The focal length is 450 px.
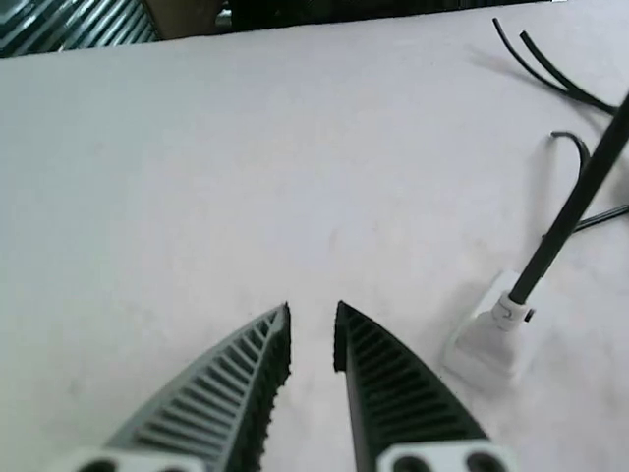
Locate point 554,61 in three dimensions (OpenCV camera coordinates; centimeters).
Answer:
(14.6, -9.8, 26.1)

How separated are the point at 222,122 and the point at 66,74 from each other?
133 millimetres

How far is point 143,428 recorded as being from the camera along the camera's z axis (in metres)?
0.086

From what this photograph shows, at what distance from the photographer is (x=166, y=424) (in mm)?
87

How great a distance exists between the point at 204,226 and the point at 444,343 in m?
0.125

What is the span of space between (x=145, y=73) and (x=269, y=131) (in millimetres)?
109

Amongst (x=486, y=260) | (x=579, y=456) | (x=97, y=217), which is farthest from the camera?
(x=97, y=217)

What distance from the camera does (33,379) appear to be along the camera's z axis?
191 mm

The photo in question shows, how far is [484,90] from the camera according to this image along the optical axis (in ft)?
0.827

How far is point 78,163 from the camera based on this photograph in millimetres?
263

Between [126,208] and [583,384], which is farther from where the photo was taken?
[126,208]

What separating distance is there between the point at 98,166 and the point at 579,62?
0.930ft

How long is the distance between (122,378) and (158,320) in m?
0.027

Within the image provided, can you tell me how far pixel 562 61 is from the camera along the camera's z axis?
0.260 metres

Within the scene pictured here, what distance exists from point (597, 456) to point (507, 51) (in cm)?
22.2

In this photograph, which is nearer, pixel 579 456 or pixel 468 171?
pixel 579 456

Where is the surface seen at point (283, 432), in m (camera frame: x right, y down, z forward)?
(-0.008, 0.074, 0.166)

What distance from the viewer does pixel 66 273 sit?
22.0 cm

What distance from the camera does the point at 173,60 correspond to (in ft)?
1.012

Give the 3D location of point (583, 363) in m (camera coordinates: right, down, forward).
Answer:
(0.104, 0.049, 0.167)

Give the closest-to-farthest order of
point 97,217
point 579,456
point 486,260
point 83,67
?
point 579,456, point 486,260, point 97,217, point 83,67

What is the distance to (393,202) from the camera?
0.713 feet

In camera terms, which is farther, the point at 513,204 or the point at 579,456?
the point at 513,204
